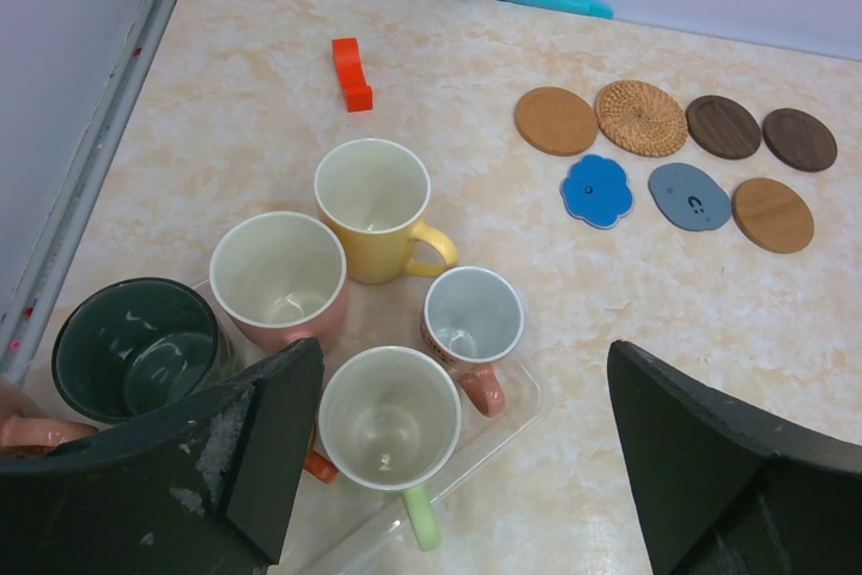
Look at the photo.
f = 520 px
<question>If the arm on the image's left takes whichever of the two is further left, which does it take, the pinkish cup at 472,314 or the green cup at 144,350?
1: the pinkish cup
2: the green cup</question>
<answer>2: the green cup</answer>
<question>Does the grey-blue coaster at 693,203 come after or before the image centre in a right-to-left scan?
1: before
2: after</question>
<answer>1: before</answer>
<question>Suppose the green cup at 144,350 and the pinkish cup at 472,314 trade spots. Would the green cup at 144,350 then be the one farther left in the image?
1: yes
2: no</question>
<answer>2: no</answer>
